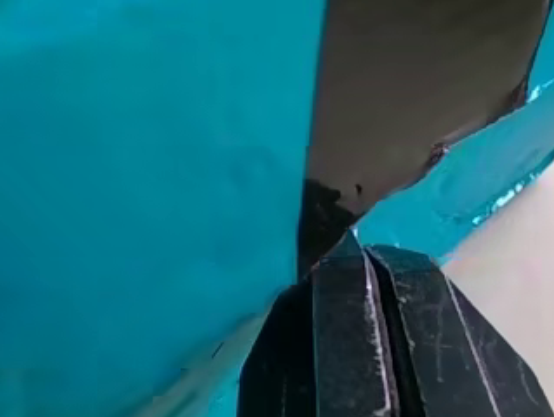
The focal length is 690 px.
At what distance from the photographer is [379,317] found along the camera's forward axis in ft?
0.244

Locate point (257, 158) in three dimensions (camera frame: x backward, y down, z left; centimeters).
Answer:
(-6.6, -0.5, 0.2)

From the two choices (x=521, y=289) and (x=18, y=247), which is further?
(x=521, y=289)

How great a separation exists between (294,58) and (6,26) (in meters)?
0.025

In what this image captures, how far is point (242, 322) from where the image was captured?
7.6cm

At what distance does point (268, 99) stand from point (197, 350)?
0.027m

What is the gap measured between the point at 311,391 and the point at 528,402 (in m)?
0.021

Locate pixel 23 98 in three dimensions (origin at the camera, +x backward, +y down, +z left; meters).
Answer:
(-0.054, -0.008, 0.019)

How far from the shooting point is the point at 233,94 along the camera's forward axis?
0.063 meters

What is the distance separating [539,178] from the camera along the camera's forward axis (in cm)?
19.1

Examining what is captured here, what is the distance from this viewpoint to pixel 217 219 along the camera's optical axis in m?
0.066

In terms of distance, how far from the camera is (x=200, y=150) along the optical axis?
64 mm

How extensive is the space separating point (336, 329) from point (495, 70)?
0.131 ft

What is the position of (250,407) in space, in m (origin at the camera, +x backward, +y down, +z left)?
(-0.066, 0.019, 0.002)

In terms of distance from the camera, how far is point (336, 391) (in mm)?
64

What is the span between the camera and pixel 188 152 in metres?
0.064

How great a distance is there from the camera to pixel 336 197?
7.5 centimetres

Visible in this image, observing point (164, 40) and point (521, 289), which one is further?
point (521, 289)

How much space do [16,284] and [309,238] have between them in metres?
0.031
